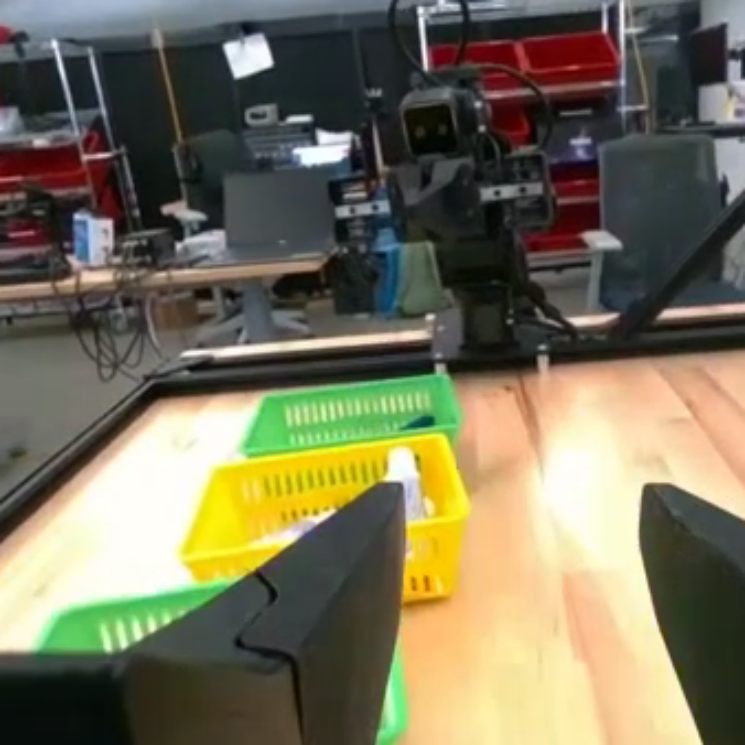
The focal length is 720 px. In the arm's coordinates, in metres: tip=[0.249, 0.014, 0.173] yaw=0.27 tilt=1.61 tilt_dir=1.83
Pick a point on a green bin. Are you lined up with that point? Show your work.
Green bin: at (100, 624)
Going straight down, the gripper lands: below the picture
Gap right in the picture ≈ -0.186 m
Gap up in the picture ≈ 0.178 m
Picture right, in the arm's axes = (cos(yaw), sin(yaw)) = (cos(0.27), sin(0.27)) = (0.964, 0.267)
Picture up, in the arm's axes = (-sin(yaw), cos(yaw)) = (-0.267, 0.964)
Move = gap right × picture right + gap up × picture up = -0.186 × (0.964, 0.267) + 0.178 × (-0.267, 0.964) = (-0.227, 0.122) m
Target = tip + move = (0.249, 0.014) + (-0.227, 0.122) = (0.022, 0.136) m
Length of the move = √((-0.227)² + 0.122²) = 0.258 m
Lined up (within 0.02 m)? 0.258 ≥ 0.02, so no
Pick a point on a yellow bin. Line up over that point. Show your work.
Yellow bin: at (272, 490)
Going straight down, the gripper lands: below the picture
Gap right in the picture ≈ -0.144 m
Gap up in the picture ≈ 0.323 m
Picture right, in the arm's axes = (cos(yaw), sin(yaw)) = (cos(0.27), sin(0.27)) = (0.964, 0.267)
Picture up, in the arm's axes = (-sin(yaw), cos(yaw)) = (-0.267, 0.964)
Move = gap right × picture right + gap up × picture up = -0.144 × (0.964, 0.267) + 0.323 × (-0.267, 0.964) = (-0.225, 0.273) m
Target = tip + move = (0.249, 0.014) + (-0.225, 0.273) = (0.024, 0.287) m
Length of the move = √((-0.225)² + 0.273²) = 0.354 m
Lined up to begin with (within 0.02 m)? 0.354 ≥ 0.02, so no
